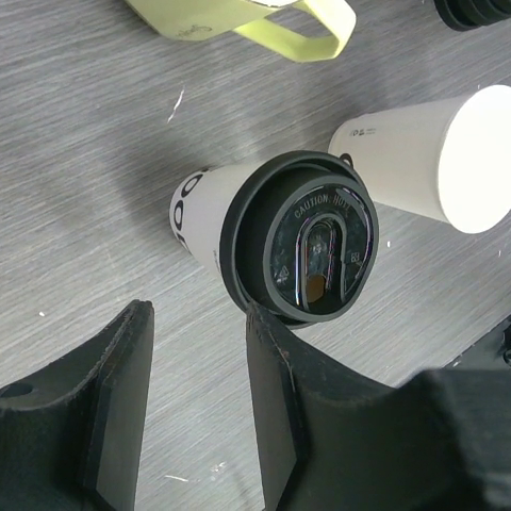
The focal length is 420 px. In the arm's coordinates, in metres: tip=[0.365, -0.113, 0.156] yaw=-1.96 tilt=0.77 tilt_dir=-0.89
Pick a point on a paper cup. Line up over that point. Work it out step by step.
Paper cup: at (448, 160)
Where the gripper would land: (109, 242)
Offset right in the image ≈ 0.168 m
Offset up in the image ≈ 0.054 m
Image right, in the arm's axes = (cos(yaw), sin(yaw)) = (cos(-1.96), sin(-1.96)) = (-0.379, -0.925)
Image up, in the arm's axes = (-sin(yaw), cos(yaw)) = (0.925, -0.379)
Move = offset right × image right + offset up × image up = 0.168 × (-0.379, -0.925) + 0.054 × (0.925, -0.379) = (-0.014, -0.176) m
Target = tip + move = (0.365, -0.113) + (-0.014, -0.176) = (0.351, -0.289) m
Length of the move = √((-0.014)² + (-0.176)²) = 0.177 m
Lined up already (within 0.02 m)? 0.177 ≥ 0.02, so no
